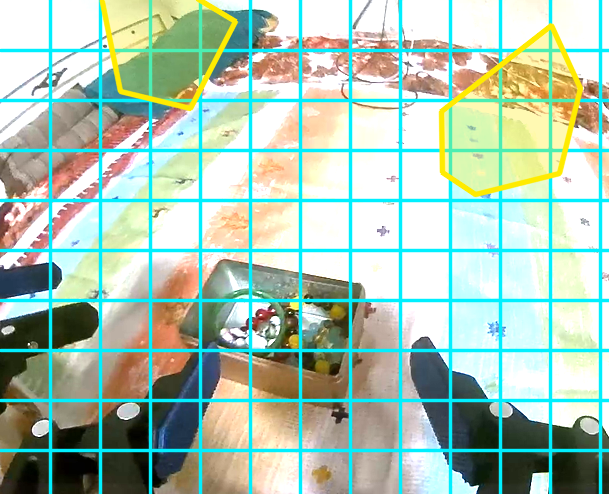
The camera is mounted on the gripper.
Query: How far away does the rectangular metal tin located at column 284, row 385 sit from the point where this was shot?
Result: 0.248 m
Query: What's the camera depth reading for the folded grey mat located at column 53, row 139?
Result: 0.654 m
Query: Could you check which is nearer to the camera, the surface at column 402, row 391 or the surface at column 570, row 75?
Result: the surface at column 402, row 391
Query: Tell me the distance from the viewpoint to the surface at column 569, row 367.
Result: 0.240 m
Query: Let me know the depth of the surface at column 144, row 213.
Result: 0.475 m
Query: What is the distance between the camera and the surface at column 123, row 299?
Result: 0.355 m
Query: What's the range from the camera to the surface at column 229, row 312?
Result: 0.327 m
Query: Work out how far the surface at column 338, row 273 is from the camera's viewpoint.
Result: 0.363 m
